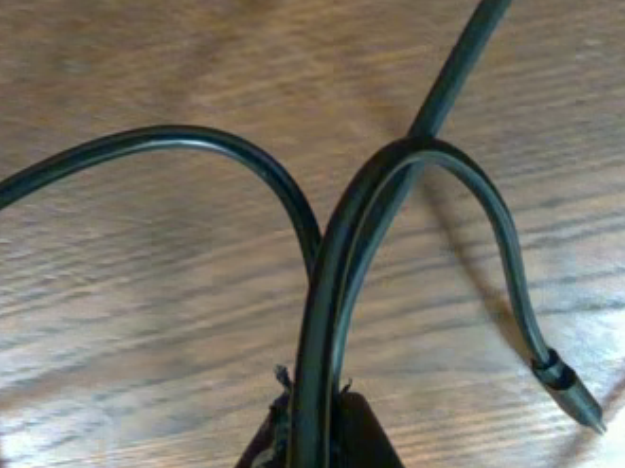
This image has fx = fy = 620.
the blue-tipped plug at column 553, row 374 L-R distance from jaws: 1.9 inches right
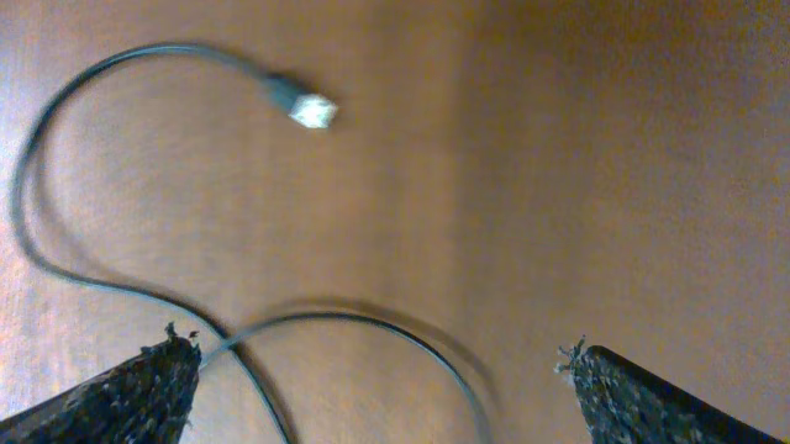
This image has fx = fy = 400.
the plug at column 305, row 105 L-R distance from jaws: 1.8 inches left
